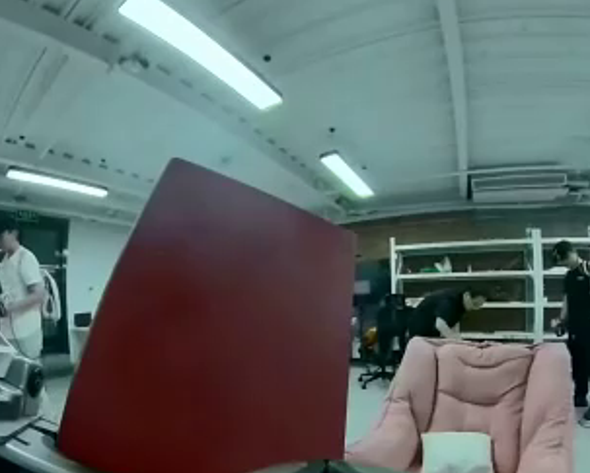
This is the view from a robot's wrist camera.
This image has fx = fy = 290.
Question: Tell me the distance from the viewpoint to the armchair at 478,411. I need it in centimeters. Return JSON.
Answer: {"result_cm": 79.7}

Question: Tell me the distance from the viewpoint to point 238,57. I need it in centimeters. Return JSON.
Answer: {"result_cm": 174.6}

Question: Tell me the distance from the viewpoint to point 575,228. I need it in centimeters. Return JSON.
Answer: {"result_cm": 317.4}

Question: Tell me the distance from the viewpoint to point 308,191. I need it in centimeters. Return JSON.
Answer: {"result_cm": 470.2}

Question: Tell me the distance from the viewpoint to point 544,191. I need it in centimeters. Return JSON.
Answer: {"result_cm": 324.6}

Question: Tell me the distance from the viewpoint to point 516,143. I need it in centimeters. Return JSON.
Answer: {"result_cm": 284.2}

